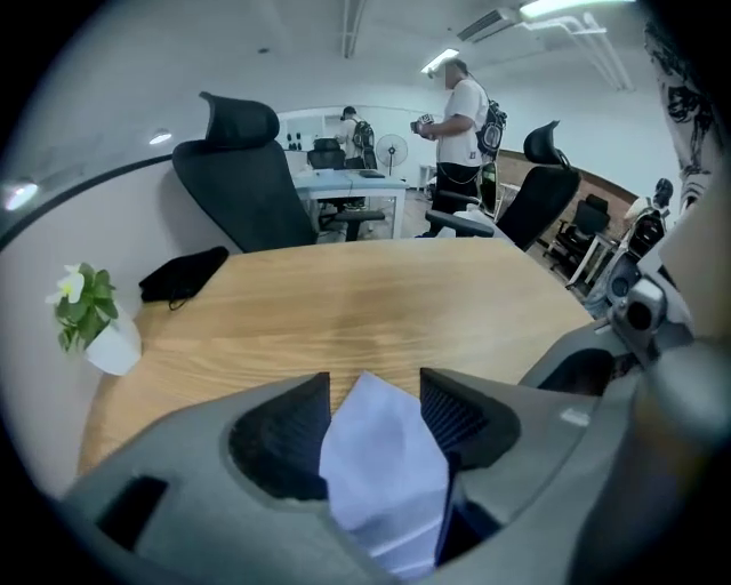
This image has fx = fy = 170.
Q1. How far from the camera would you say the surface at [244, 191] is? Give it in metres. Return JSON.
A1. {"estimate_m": 0.374}

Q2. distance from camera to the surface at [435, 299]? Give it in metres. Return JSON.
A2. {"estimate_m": 0.207}

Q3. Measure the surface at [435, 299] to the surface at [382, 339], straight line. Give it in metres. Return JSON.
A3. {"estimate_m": 0.088}

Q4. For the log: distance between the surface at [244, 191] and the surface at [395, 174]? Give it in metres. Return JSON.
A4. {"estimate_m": 4.651}

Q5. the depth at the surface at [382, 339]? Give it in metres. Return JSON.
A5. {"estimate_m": 0.165}

